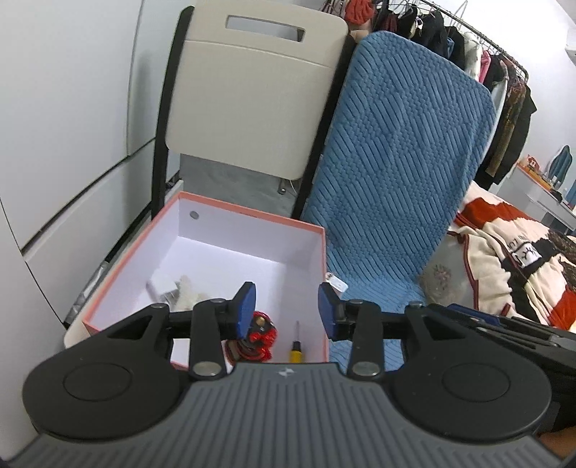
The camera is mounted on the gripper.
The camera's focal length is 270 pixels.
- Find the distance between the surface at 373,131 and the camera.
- 0.467 metres
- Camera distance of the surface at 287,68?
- 0.434 metres
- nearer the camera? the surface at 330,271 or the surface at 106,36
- the surface at 106,36
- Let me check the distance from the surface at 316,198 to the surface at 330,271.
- 0.176 metres
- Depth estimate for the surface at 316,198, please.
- 0.527 metres
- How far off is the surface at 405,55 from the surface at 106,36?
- 0.547 metres
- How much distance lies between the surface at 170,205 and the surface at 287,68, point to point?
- 0.341 metres
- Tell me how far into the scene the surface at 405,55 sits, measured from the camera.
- 0.388 metres
